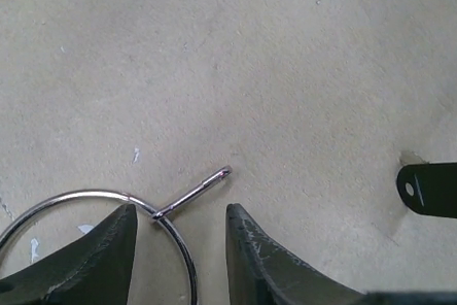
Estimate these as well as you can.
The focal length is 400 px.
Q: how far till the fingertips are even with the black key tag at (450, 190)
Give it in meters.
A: ~0.008 m
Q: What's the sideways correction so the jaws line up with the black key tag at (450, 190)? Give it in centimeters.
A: 10.3 cm to the right
